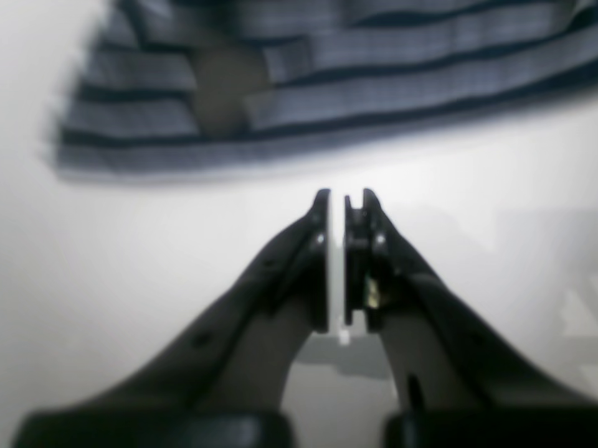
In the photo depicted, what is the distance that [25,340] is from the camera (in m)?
0.17

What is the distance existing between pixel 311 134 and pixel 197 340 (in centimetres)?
11.3

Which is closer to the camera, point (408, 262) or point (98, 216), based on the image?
point (408, 262)

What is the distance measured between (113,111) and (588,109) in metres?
0.21

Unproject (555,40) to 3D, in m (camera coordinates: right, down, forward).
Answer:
(0.114, -0.082, 0.136)

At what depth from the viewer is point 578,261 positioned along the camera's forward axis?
127mm

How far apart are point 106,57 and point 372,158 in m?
0.14

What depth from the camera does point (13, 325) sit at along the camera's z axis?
0.17 m

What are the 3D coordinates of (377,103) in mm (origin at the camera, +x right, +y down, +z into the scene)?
(35, -54, 149)

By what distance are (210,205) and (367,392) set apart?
10.8 centimetres

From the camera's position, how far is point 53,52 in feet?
0.59

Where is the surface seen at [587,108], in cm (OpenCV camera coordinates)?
(12.4, -5.0, 13.0)

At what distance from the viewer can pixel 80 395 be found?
167 mm

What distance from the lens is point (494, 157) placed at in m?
0.14

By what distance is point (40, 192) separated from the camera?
17.7 centimetres

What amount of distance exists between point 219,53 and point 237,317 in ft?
0.46

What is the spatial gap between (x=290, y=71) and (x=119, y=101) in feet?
0.27

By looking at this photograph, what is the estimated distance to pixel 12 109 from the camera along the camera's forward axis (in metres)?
0.18

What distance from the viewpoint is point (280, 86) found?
15.8 centimetres

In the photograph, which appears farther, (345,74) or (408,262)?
(345,74)
